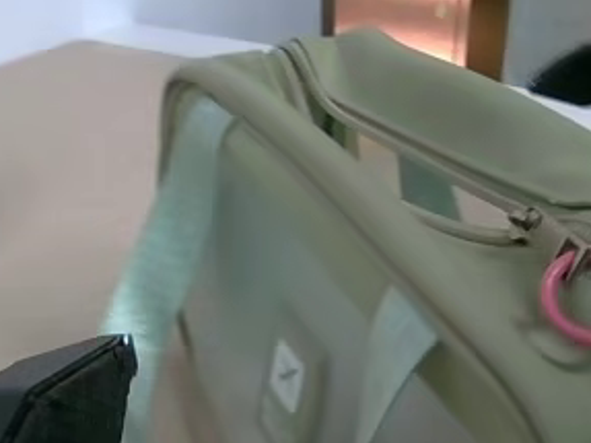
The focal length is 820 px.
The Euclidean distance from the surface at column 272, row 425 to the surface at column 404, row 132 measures 3.9 inches.
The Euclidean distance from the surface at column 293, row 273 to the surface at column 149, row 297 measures 2.7 inches.
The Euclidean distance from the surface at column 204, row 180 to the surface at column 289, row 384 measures 2.9 inches.
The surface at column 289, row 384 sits 9.2 inches from the camera.
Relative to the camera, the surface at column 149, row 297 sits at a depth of 10.8 inches.
